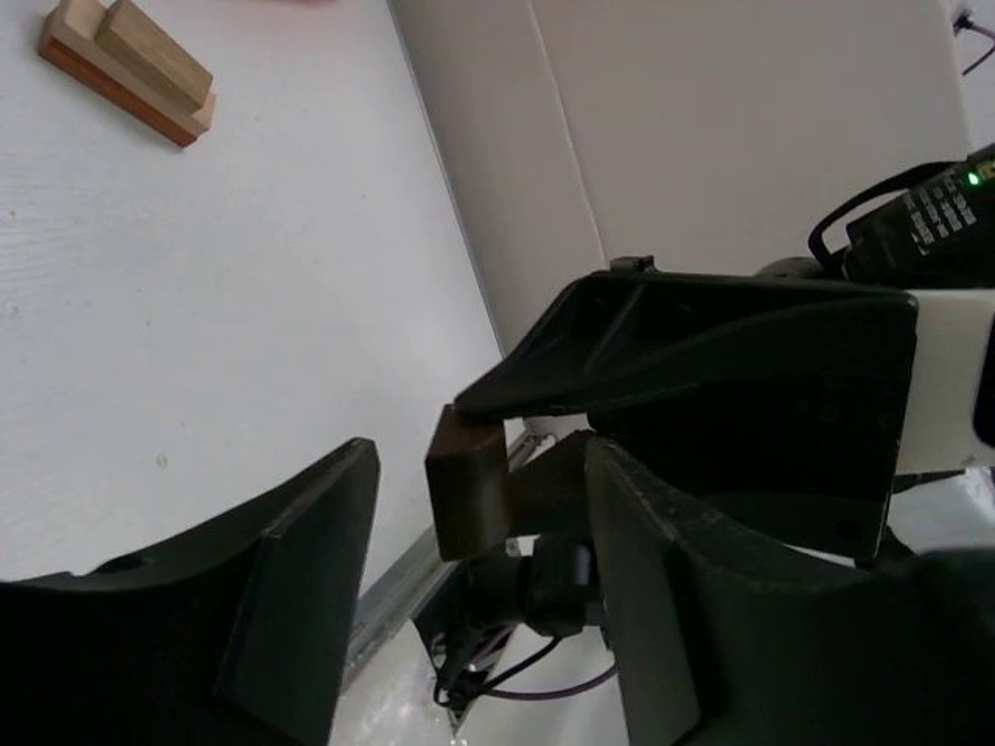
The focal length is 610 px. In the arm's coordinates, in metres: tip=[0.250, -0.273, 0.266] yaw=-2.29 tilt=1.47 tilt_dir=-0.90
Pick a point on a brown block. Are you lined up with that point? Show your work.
Brown block: pixel (129, 34)
Spot straight below the gripper: (478, 448)
Gap right in the image ≈ -0.040 m
Gap up in the image ≈ 0.269 m
Image right, in the arm's axes = (cos(yaw), sin(yaw)) = (cos(-2.29), sin(-2.29)) = (-0.659, -0.752)
Image up, in the arm's axes = (-sin(yaw), cos(yaw)) = (0.752, -0.659)
Move = gap right · image right + gap up · image up = -0.040 · (-0.659, -0.752) + 0.269 · (0.752, -0.659) = (0.229, -0.147) m
Target = tip + move = (0.250, -0.273) + (0.229, -0.147) = (0.479, -0.420) m
Length of the move = √(0.229² + (-0.147)²) = 0.272 m
Lined up (within 0.02 m)? 0.272 ≥ 0.02, so no
